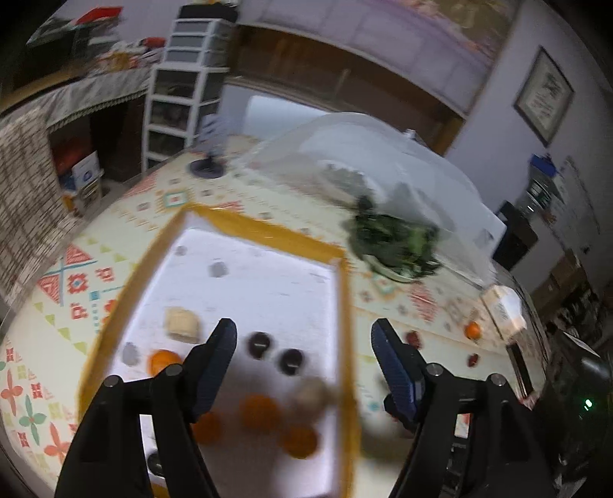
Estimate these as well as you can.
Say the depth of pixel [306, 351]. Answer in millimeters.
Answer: 247 mm
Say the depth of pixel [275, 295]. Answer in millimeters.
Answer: 284 mm
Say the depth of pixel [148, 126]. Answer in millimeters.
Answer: 1063 mm
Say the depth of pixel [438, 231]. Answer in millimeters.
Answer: 452 mm
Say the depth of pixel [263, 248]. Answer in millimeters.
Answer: 326 mm
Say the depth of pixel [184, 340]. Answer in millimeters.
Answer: 197 mm
